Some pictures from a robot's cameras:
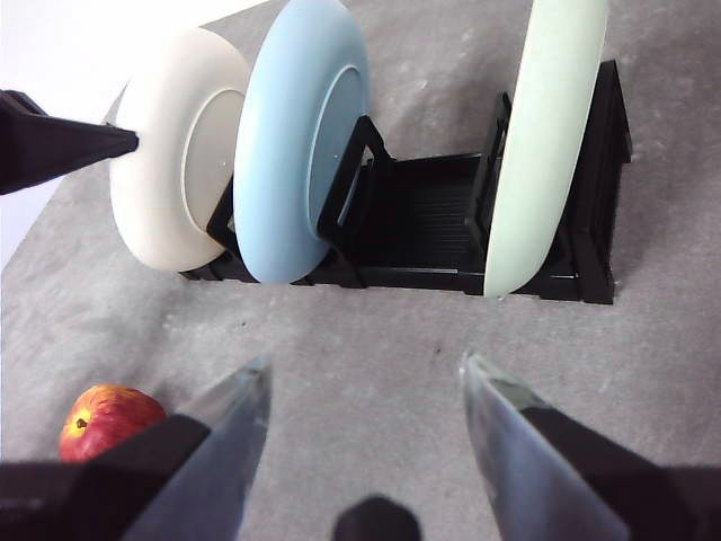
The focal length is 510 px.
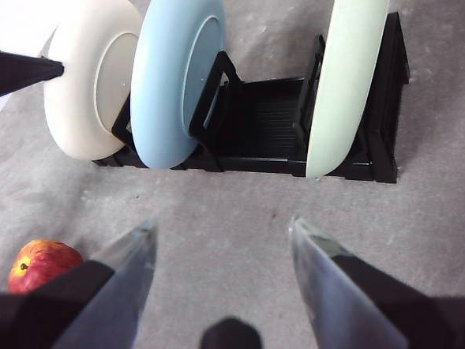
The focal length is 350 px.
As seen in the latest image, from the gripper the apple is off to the left.
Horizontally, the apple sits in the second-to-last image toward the left.
